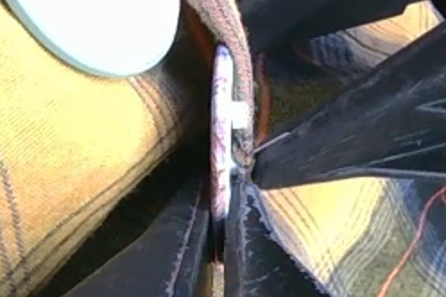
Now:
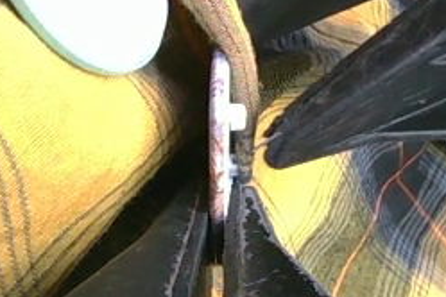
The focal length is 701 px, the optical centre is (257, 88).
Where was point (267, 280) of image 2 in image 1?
on the gripper
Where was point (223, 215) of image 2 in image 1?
moved
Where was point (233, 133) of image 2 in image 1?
moved
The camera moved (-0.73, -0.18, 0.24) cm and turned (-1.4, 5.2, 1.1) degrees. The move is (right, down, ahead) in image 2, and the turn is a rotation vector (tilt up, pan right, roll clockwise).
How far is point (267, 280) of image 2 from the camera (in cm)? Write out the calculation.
Same point in image 1: it moves with the camera, so can't triangulate
Depth by eye ≈ 9.4 cm
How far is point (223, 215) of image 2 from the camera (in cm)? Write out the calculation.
Same point in image 1: it moved, so can't triangulate
Depth by eye ≈ 12.3 cm
